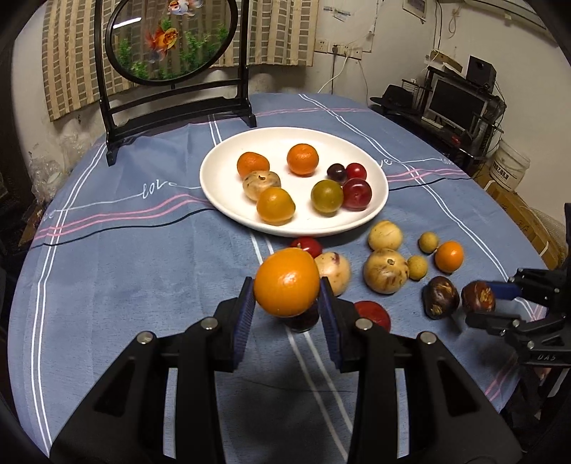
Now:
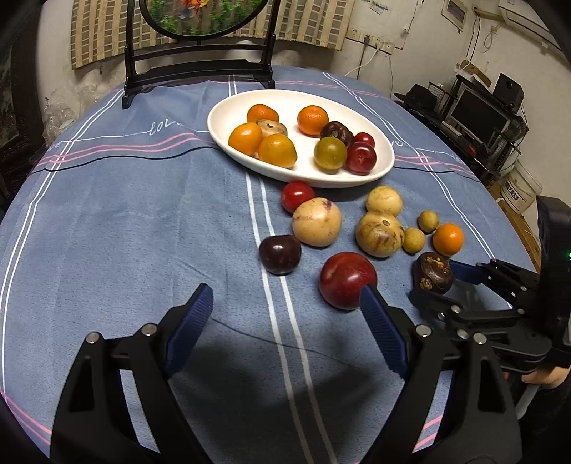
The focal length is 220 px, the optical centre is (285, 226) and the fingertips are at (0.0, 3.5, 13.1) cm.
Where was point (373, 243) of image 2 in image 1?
[382, 284]
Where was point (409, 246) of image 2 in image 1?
[414, 274]
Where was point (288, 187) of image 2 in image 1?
[295, 244]
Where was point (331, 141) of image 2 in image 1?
[326, 185]
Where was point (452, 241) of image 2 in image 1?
[454, 258]
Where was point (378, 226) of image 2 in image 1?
[385, 267]
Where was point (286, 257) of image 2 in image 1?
[307, 316]
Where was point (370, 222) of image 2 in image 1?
[377, 266]
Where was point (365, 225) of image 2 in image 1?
[373, 268]
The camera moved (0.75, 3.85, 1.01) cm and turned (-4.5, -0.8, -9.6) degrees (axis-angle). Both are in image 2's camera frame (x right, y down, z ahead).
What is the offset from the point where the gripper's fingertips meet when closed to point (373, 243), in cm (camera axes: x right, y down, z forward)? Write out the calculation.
Match in image 1: (382, 284)
Lens distortion: too large to triangulate
Depth ≈ 17.3 cm
Right of the camera ≈ 7.4 cm
Down from the camera ≈ 1.5 cm
From the fingertips = (right, down, depth) − fingertips = (7.4, 1.5, 17.3) − (0.0, 3.5, 13.1) = (7.4, -2.0, 4.2) cm
Between the fingers? no
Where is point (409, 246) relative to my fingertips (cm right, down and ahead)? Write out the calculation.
Match in image 1: (414, 274)
Lens distortion: too large to triangulate
Depth ≈ 19.2 cm
Right of the camera ≈ 12.2 cm
Down from the camera ≈ 2.0 cm
From the fingertips = (right, down, depth) − fingertips = (12.2, 2.0, 19.2) − (0.0, 3.5, 13.1) = (12.2, -1.5, 6.1) cm
Between the fingers? no
